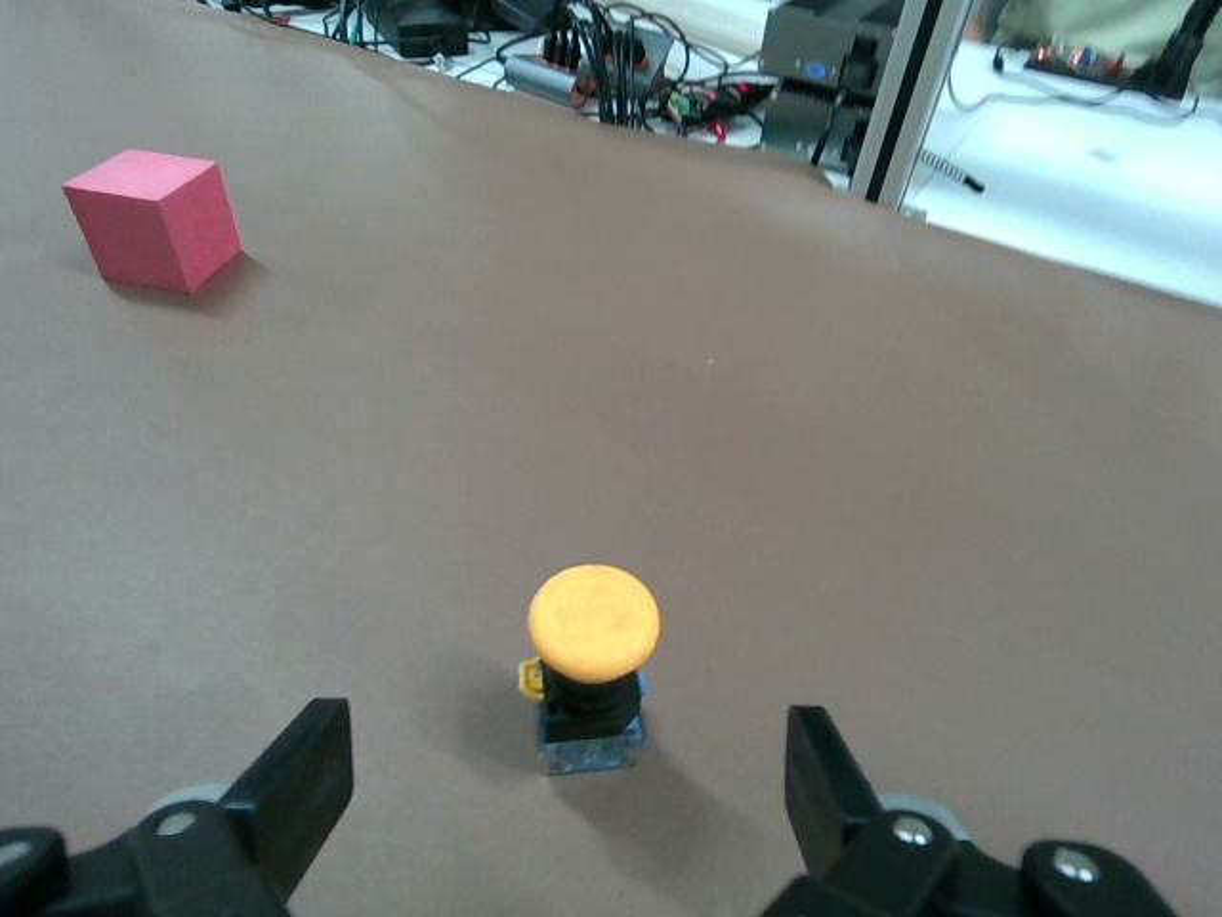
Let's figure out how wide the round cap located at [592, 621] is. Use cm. approximately 3.8 cm
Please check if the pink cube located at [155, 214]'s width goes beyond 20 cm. no
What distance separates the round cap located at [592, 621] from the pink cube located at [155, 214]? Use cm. approximately 37.2 cm
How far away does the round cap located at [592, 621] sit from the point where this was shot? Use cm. approximately 21.4 cm
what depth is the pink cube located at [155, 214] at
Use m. approximately 0.413 m
